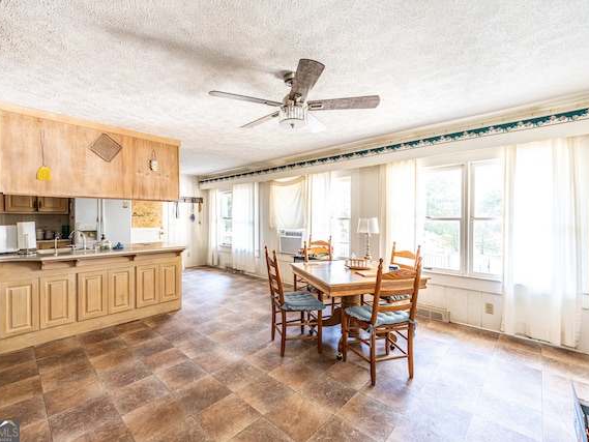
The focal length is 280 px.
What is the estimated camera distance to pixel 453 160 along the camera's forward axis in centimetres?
358

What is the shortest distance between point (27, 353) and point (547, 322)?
5310mm

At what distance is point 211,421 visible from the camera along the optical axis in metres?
1.82

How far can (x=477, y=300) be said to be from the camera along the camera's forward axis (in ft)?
11.3

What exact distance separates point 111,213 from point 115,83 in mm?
3118

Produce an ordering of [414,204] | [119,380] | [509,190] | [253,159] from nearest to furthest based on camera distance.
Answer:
[119,380], [509,190], [414,204], [253,159]

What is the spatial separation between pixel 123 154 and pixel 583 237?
5.12 metres

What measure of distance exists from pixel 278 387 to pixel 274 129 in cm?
287

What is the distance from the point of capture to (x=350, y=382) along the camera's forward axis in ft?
7.50

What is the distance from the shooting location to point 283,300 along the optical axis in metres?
2.74

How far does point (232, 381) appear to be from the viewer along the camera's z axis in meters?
2.26

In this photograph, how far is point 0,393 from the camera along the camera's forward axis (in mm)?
2025

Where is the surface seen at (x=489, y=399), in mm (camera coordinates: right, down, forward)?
(1447, 1328, 2117)

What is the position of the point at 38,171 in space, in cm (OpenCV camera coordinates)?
(-269, -52, 280)

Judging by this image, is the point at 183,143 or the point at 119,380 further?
the point at 183,143

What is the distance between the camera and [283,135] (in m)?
3.82

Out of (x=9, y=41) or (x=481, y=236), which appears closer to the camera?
(x=9, y=41)

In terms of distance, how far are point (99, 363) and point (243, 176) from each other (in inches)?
178

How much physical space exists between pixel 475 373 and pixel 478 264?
1.45 meters

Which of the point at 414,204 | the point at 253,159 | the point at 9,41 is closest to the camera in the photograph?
the point at 9,41

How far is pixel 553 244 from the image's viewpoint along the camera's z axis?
2915 millimetres

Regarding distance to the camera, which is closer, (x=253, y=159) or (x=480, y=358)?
(x=480, y=358)

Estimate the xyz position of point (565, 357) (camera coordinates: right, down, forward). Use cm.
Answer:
(260, 131, 275)
